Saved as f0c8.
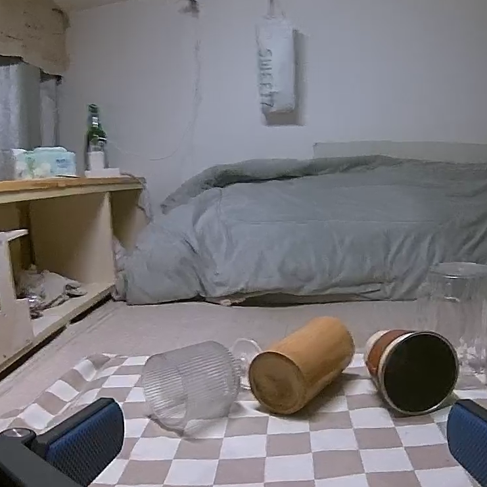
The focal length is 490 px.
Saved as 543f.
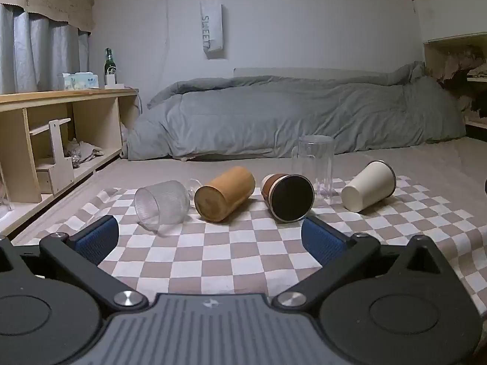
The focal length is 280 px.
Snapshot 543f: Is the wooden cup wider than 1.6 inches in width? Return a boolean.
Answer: true
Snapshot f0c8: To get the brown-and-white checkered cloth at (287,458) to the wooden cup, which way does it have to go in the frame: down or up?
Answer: up
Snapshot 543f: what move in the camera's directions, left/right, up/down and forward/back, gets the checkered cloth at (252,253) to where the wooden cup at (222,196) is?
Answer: left 1.6 inches, then up 2.7 inches, then forward 3.6 inches
